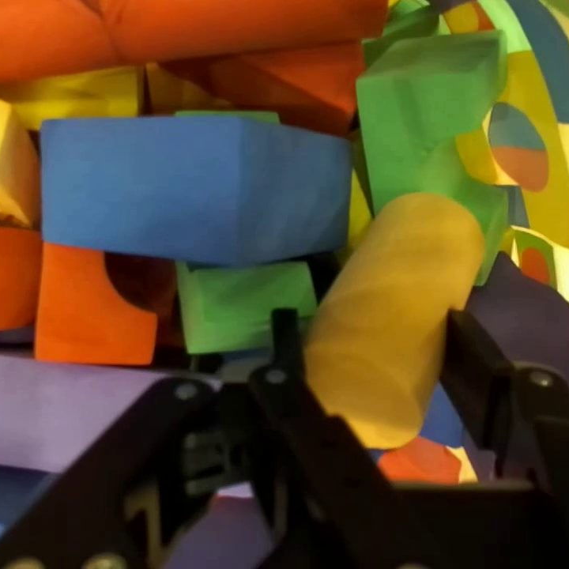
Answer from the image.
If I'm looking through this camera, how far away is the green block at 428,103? approximately 0.180 m
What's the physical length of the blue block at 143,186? approximately 0.101 m
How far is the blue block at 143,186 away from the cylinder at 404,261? approximately 0.078 m
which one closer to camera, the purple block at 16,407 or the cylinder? the cylinder
